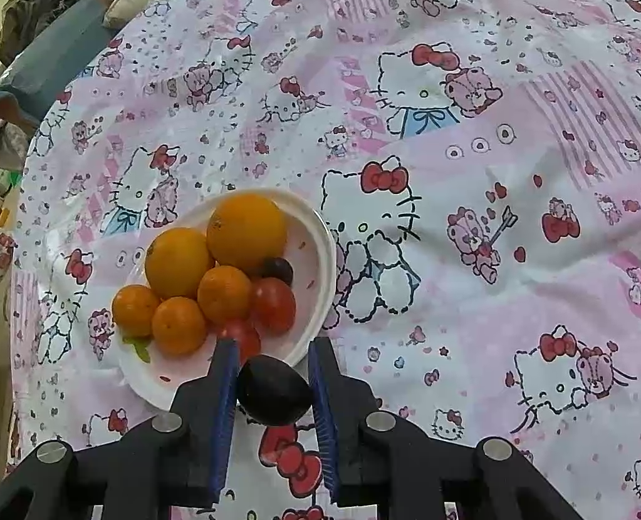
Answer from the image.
* **the point at (574, 425) depth (cm):** 16.1
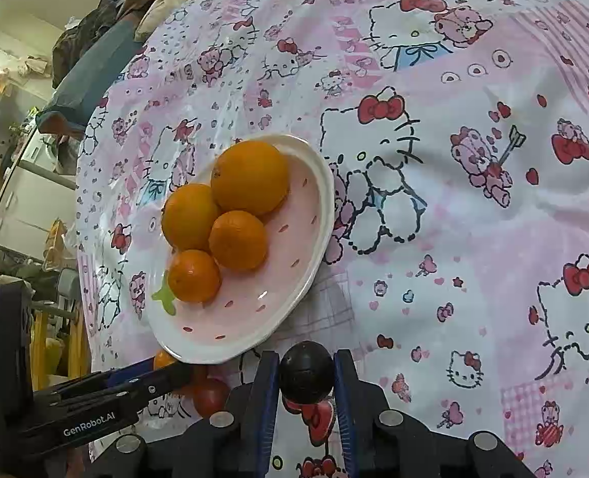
* **the point at (255, 213) depth (cm):** 23.7
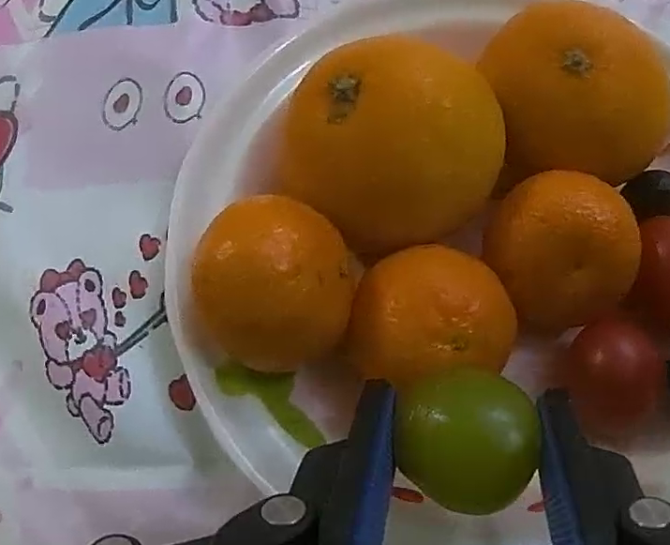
* **the point at (365, 512) depth (cm):** 8.5
